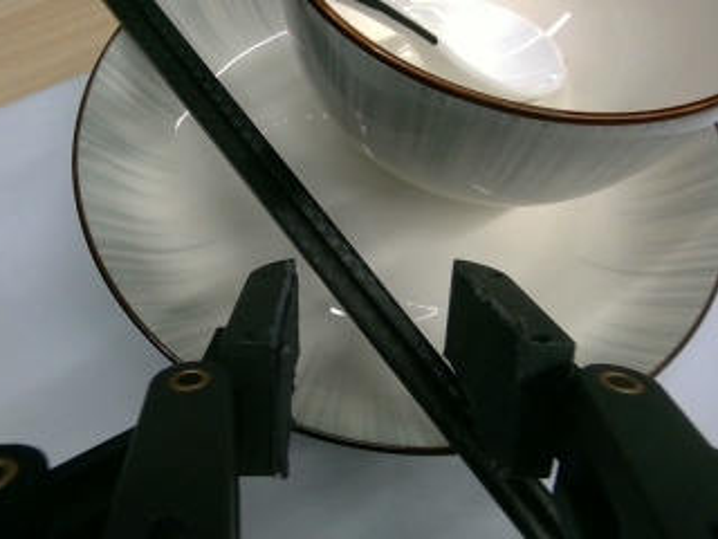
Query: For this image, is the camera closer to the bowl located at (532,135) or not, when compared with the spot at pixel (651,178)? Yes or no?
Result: yes
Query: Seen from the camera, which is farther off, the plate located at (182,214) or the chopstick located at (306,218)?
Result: the plate
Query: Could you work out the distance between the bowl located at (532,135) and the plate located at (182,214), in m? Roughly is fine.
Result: ~0.10 metres
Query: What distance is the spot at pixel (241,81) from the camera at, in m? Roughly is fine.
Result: ~0.16 metres
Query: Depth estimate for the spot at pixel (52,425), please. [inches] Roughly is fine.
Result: ~5 inches
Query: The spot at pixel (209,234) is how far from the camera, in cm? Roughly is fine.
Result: ~14 centimetres
